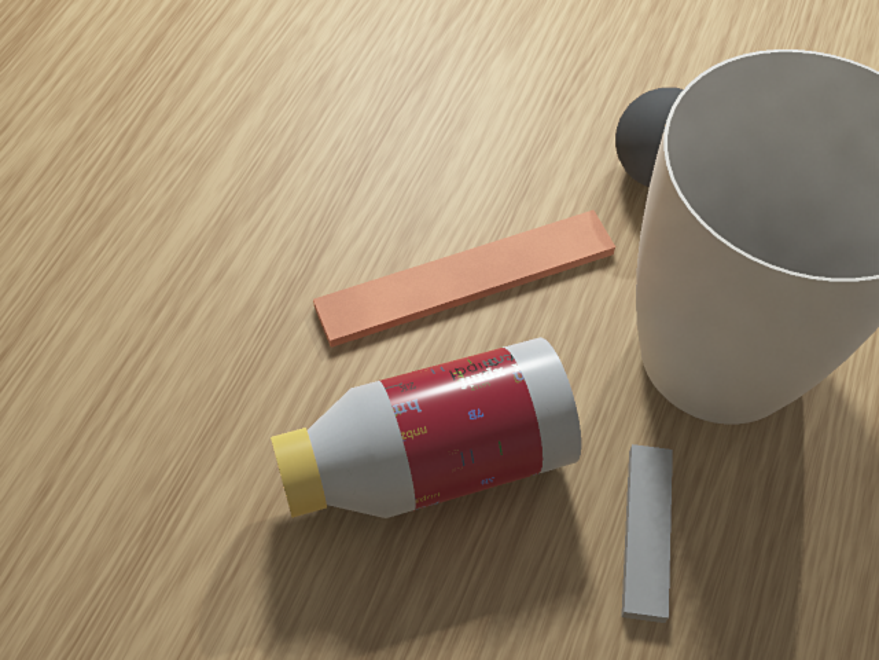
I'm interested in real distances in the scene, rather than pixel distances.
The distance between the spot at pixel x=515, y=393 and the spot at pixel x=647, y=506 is 0.072 m.
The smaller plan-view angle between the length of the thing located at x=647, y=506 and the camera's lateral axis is 82°.
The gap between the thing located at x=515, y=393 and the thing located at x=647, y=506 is 0.024 m.
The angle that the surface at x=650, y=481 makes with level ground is 0°.
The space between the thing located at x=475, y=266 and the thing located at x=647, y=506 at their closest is 0.087 m.
